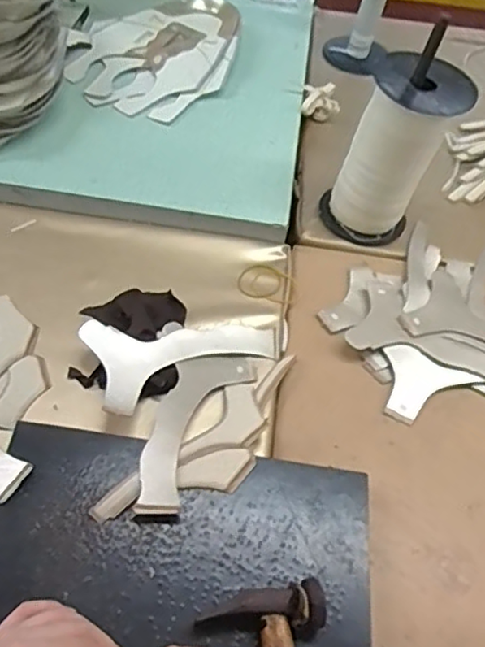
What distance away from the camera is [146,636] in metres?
0.422

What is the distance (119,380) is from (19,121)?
345mm

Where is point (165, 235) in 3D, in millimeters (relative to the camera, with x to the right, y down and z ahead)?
(-85, -96, 677)

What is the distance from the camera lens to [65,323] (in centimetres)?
59.0

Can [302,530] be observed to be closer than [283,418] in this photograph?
Yes

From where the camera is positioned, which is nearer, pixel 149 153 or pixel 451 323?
pixel 451 323

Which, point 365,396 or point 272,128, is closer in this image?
point 365,396

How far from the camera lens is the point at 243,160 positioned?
0.716 metres

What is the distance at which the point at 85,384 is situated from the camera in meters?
0.556

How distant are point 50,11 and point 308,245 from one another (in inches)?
15.46

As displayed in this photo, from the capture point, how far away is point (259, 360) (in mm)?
596

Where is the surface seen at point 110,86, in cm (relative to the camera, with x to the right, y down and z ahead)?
(-16.5, -29.5, 77.3)

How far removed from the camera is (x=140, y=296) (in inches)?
23.72

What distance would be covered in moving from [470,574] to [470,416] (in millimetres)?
147

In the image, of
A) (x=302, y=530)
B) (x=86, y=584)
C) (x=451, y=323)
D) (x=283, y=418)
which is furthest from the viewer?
(x=451, y=323)

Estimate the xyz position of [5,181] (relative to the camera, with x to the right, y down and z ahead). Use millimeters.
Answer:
(-266, -159, 676)

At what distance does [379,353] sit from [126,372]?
0.814 feet

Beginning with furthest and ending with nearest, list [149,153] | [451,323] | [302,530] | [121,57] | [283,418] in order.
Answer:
[121,57] > [149,153] > [451,323] > [283,418] > [302,530]

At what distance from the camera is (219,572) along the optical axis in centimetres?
45.3

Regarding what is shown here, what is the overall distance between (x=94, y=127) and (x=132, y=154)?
0.066 meters

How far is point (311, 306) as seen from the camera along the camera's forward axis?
0.647m

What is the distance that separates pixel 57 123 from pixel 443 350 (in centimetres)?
49.8

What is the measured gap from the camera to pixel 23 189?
0.679 m
